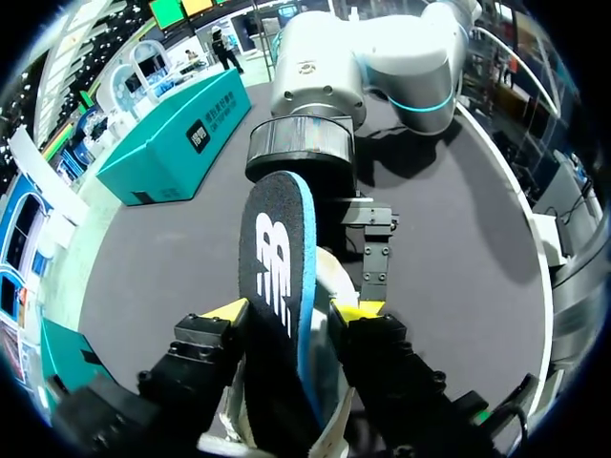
Prompt: Checking: how far is the insole at (276, 286) from my camera right now? Use meters. Format: JSON
Response: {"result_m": 0.092}

Prompt: Checking: how far is the spot at (257, 176) from my camera right now? Use meters. Format: JSON
Response: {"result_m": 0.113}

Prompt: Checking: how far is the spot at (431, 98) from my camera right now? Use meters. Format: JSON
Response: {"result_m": 0.157}

